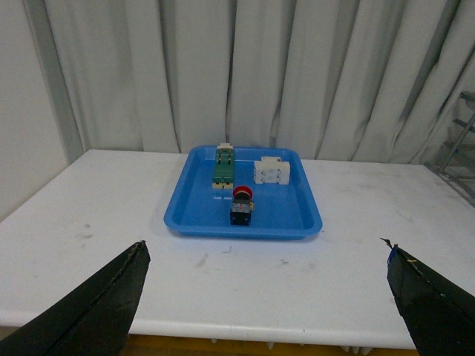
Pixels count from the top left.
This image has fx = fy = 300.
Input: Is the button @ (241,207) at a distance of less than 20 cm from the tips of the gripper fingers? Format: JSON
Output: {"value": false}
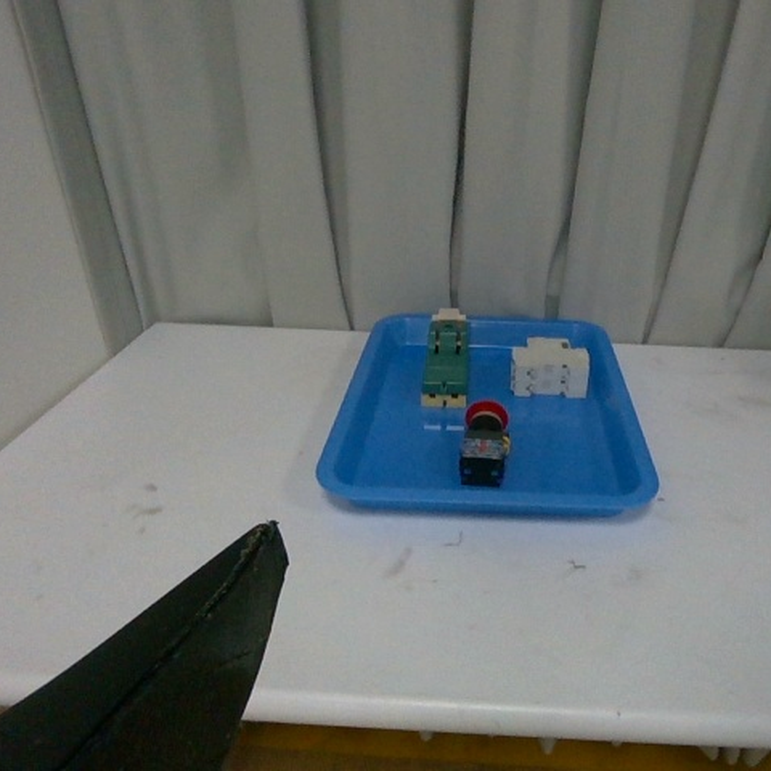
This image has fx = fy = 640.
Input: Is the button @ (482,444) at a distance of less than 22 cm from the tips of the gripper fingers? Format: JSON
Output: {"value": false}
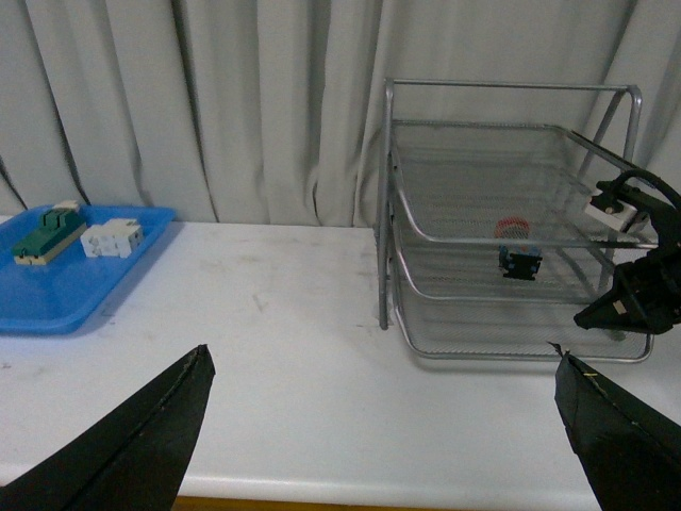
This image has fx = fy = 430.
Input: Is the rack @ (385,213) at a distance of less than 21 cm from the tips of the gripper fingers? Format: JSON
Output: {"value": false}
